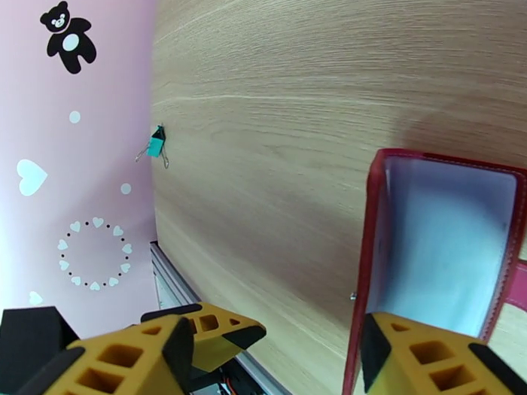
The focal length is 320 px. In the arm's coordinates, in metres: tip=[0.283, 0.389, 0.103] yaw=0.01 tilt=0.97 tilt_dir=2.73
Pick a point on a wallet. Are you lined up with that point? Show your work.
Wallet: pixel (440, 265)
Where the gripper would land, going straight down: (421, 254)
Offset right in the image ~ 0.012 m
Offset up in the image ~ -0.002 m
Image right, in the arm's axes = (cos(yaw), sin(yaw)) = (cos(0.01), sin(0.01)) = (1.000, 0.010)
Image up, in the arm's axes = (-sin(yaw), cos(yaw)) = (-0.010, 1.000)
Move = offset right * image right + offset up * image up = 0.012 * (1.000, 0.010) + (-0.002) * (-0.010, 1.000) = (0.012, -0.002) m
Goal = tip + move = (0.283, 0.389) + (0.012, -0.002) = (0.295, 0.387) m
Length of the move = sqrt(0.012**2 + (-0.002)**2) = 0.012 m
Lined up (within 0.02 m)? 0.012 < 0.02, so yes
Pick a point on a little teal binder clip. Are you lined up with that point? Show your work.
Little teal binder clip: pixel (156, 146)
Where the gripper would land, going straight down: (421, 254)
Offset right in the image ~ -0.403 m
Offset up in the image ~ 0.045 m
Image right, in the arm's axes = (cos(yaw), sin(yaw)) = (cos(0.01), sin(0.01)) = (1.000, 0.010)
Image up, in the arm's axes = (-sin(yaw), cos(yaw)) = (-0.010, 1.000)
Move = offset right * image right + offset up * image up = -0.403 * (1.000, 0.010) + 0.045 * (-0.010, 1.000) = (-0.403, 0.041) m
Goal = tip + move = (0.283, 0.389) + (-0.403, 0.041) = (-0.120, 0.430) m
Length of the move = sqrt((-0.403)**2 + 0.041**2) = 0.405 m
Lined up (within 0.02 m)? 0.405 >= 0.02, so no
